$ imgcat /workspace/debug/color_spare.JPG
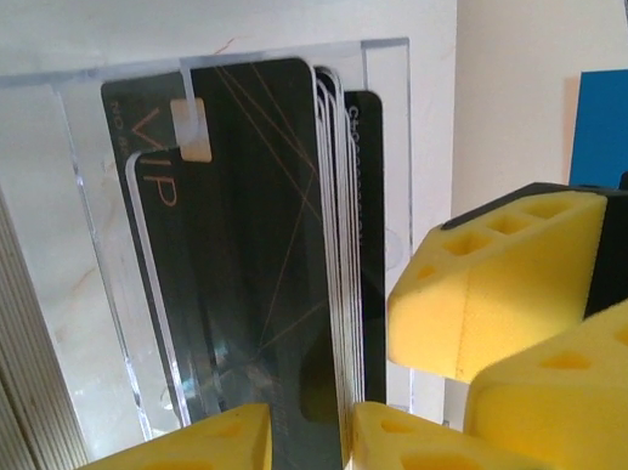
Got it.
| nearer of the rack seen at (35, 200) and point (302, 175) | point (302, 175) |
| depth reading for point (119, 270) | 161 mm |
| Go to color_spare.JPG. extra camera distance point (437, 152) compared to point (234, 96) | 432 mm |
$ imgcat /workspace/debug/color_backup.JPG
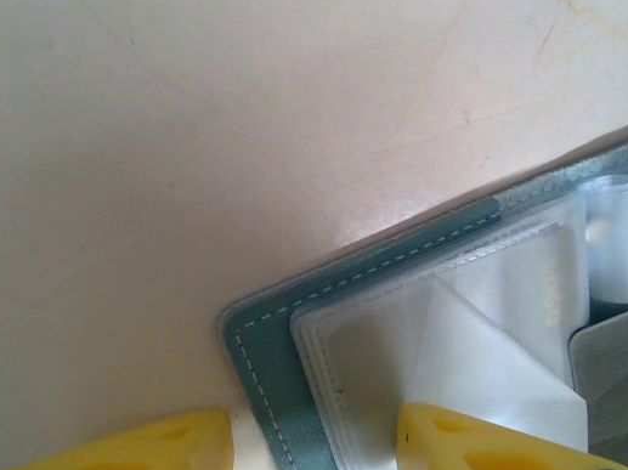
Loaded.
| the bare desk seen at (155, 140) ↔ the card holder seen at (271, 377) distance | 47 mm |
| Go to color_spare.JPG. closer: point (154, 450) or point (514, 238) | point (154, 450) |
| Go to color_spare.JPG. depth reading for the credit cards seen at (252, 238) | 84 mm |
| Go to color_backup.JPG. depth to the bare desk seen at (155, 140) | 70 mm |
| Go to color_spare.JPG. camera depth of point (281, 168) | 75 mm |
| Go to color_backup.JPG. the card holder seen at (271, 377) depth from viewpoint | 88 mm |
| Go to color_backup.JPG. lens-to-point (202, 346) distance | 83 mm |
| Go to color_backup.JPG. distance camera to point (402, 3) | 77 mm |
